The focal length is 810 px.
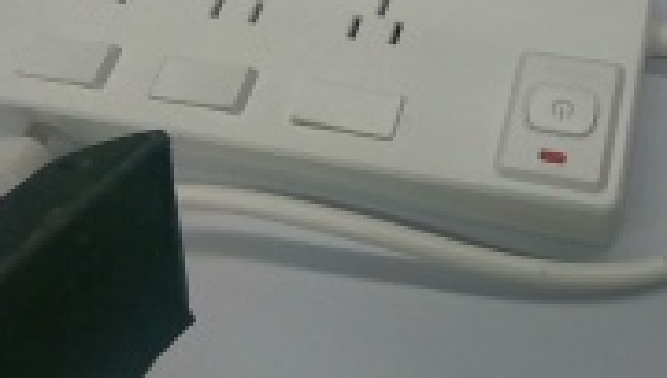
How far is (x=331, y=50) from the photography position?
0.769 ft

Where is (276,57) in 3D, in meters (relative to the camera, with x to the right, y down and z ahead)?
(-0.016, -0.038, 0.238)

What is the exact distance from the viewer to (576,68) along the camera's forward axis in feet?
0.693

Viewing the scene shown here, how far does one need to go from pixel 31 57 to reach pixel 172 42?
0.043 m

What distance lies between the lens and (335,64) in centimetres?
23.2

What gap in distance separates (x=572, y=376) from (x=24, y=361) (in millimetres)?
163

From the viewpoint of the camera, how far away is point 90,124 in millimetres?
248

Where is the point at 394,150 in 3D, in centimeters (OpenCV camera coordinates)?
(1.7, -1.1, 21.7)

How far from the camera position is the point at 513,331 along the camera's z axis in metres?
0.215

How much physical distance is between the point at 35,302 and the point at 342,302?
0.162 meters

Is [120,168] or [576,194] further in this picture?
[576,194]

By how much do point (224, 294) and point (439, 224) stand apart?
64 mm

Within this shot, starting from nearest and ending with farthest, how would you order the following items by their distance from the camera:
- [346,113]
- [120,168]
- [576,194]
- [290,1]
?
[120,168], [576,194], [346,113], [290,1]

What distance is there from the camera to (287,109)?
0.230 metres

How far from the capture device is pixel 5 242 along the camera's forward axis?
0.073 m

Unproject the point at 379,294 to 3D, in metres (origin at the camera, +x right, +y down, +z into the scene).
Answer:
(0.014, 0.029, 0.229)

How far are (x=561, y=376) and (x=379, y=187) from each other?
6.9 cm

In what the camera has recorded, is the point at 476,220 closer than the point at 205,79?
Yes

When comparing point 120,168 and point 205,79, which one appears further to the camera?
point 205,79

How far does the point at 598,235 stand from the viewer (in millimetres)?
205

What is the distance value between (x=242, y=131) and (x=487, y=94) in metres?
0.068

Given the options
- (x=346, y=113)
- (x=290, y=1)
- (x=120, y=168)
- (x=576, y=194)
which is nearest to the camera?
(x=120, y=168)

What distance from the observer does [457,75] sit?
0.724 feet
